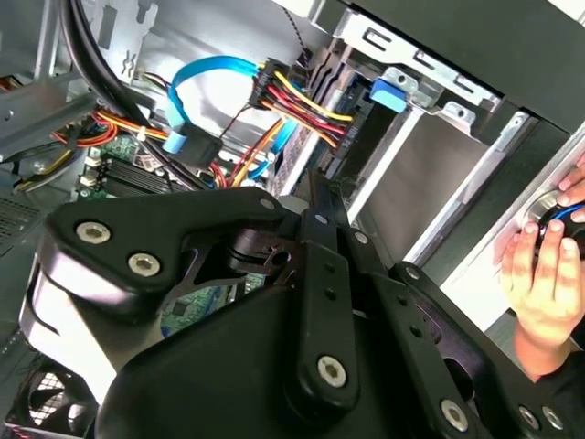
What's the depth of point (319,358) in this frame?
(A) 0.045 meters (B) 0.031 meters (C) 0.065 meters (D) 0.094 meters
C
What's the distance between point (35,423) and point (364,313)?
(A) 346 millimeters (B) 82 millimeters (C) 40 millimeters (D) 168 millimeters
A
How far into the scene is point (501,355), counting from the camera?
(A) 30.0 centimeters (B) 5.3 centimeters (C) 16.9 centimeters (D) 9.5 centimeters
D
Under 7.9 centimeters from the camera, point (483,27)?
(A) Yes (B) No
B
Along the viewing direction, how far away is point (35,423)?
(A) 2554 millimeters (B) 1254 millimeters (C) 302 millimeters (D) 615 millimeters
C
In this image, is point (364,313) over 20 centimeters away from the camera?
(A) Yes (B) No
B
